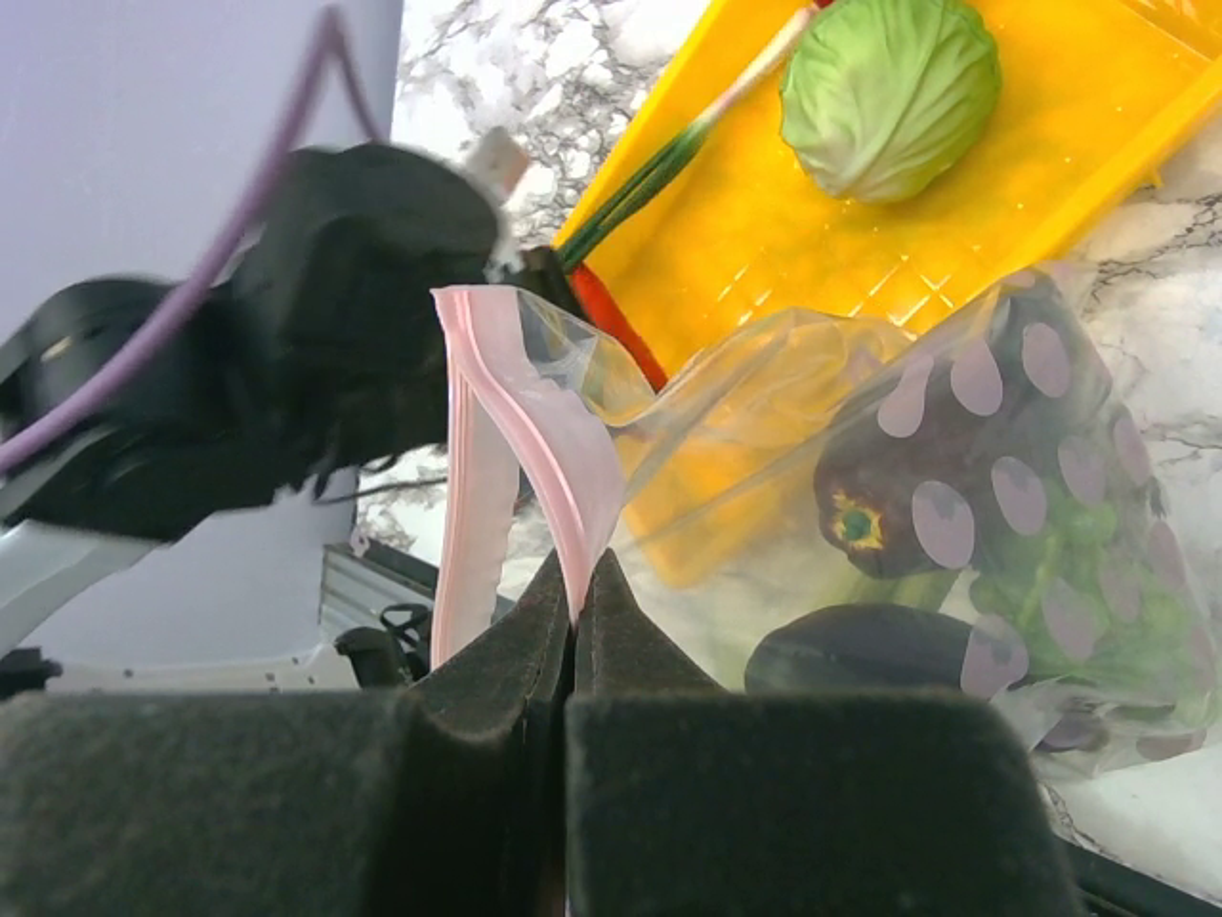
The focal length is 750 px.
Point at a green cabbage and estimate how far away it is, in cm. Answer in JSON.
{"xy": [892, 81], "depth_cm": 33.3}
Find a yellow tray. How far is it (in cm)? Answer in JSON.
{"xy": [1114, 81], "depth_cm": 34.5}
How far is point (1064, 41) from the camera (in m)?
0.357
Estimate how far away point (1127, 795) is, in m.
0.343
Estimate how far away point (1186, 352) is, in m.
0.329
